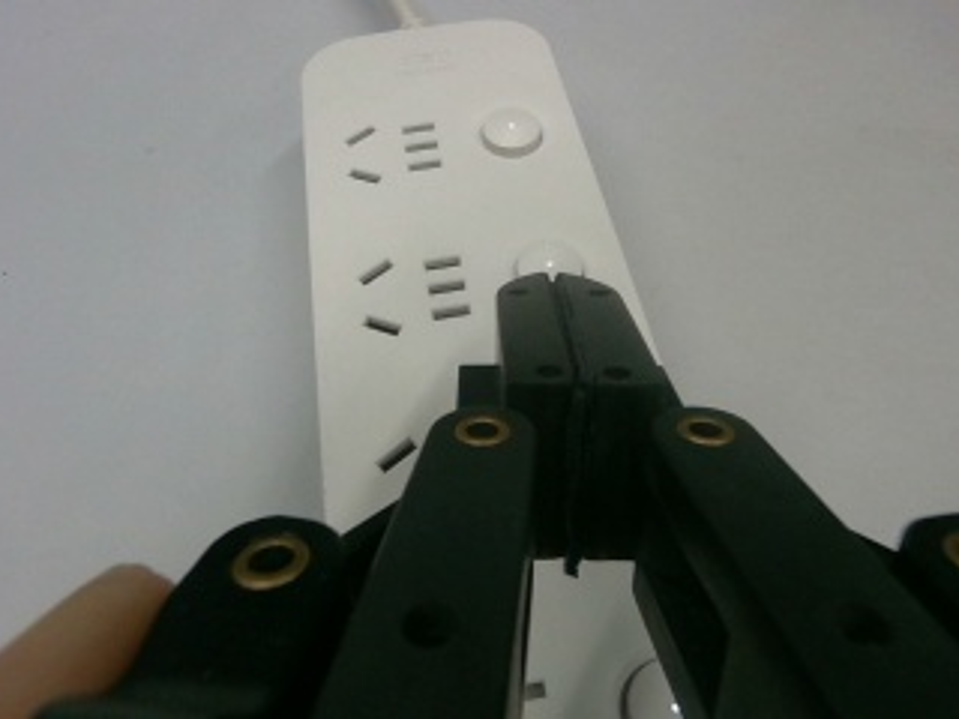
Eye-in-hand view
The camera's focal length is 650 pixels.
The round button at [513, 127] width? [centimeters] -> 1.4 centimeters
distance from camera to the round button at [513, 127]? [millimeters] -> 160 millimeters
